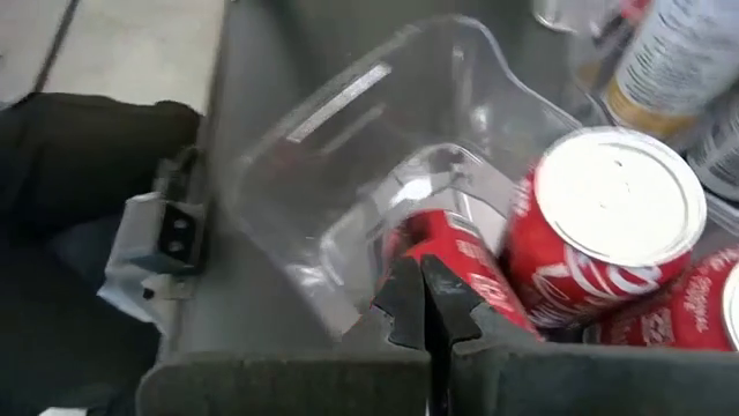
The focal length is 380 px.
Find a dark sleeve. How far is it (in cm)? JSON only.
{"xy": [86, 145], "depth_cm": 68.6}
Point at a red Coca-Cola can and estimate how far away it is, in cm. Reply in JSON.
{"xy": [606, 224], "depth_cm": 13.1}
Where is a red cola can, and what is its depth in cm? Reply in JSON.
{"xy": [437, 231], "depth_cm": 18.5}
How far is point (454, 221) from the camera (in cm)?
19.2
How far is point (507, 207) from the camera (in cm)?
27.8
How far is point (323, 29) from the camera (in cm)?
39.5
